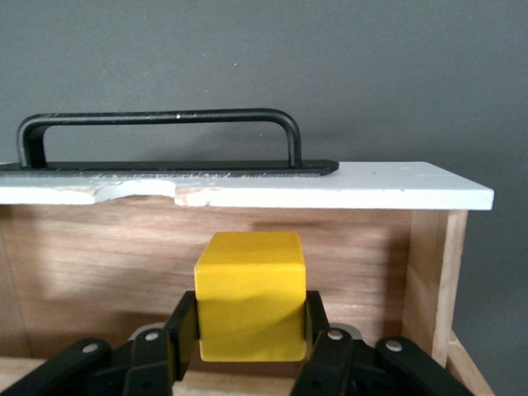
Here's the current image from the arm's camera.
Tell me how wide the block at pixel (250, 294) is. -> About 4.9 centimeters.
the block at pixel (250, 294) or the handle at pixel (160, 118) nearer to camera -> It looks like the block is nearer.
